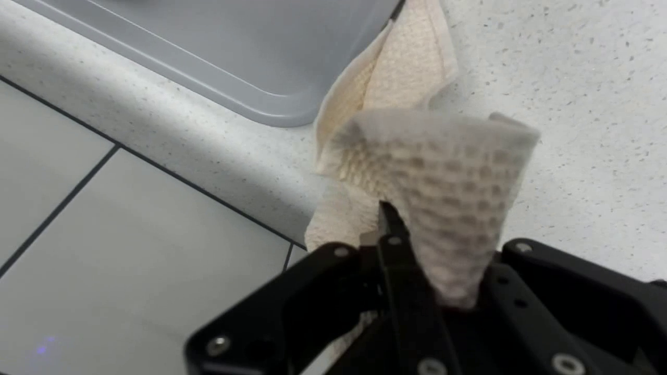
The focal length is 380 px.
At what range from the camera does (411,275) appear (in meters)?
0.098

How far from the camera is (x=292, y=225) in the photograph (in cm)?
41.4

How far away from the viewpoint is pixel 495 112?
0.281 metres

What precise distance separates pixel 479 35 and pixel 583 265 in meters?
0.183

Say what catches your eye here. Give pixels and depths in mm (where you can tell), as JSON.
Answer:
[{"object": "cloth", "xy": [447, 177]}, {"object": "grey tray", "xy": [292, 104], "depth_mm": 297}]

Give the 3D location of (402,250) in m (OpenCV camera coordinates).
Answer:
(0.020, 0.020, 0.115)

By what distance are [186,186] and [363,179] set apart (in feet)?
0.920

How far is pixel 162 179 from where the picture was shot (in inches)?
14.92

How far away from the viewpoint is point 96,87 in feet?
1.076

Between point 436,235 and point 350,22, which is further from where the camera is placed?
point 350,22

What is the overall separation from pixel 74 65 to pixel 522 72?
35.0 centimetres

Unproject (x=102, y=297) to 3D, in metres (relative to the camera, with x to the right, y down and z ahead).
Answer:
(-0.183, 0.089, 0.296)

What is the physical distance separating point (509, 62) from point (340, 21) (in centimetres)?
11.7

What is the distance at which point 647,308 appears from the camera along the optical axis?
92 millimetres

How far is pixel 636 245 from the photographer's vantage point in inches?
13.69

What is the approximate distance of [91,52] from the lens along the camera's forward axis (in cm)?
30.5

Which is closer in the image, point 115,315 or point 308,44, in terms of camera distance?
point 308,44

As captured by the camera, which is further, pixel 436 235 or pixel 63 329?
pixel 63 329
